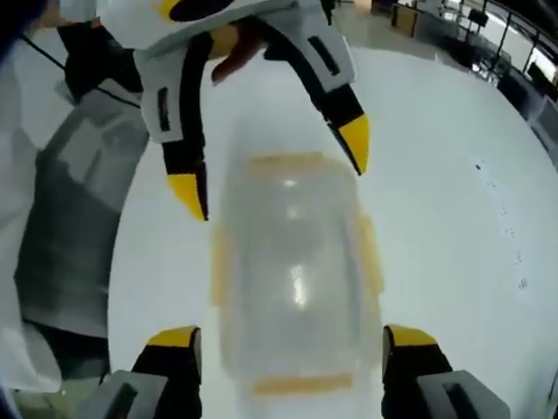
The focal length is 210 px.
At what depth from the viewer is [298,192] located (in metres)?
0.250

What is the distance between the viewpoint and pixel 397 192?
0.236m

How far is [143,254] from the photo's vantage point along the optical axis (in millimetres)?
236

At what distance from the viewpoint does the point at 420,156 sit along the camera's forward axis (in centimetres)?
26.1

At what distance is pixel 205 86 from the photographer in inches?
16.51

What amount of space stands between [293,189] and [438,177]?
0.209 meters

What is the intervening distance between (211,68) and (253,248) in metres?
0.525

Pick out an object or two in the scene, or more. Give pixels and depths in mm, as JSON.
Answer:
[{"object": "latches", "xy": [302, 383], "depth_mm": 152}, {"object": "container", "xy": [293, 266], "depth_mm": 210}]

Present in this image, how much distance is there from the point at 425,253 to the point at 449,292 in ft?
0.185

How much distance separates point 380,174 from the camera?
0.824 ft

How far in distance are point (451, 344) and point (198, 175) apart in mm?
294

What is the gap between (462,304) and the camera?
160 mm

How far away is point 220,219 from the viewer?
24.6cm

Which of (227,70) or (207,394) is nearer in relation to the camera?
(227,70)

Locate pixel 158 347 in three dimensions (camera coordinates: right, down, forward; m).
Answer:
(-0.055, 0.059, 0.070)

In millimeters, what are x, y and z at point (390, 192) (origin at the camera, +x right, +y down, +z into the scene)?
(136, -23, 237)

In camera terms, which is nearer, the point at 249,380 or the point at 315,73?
the point at 315,73

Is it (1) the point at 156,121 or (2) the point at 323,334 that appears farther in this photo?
(2) the point at 323,334
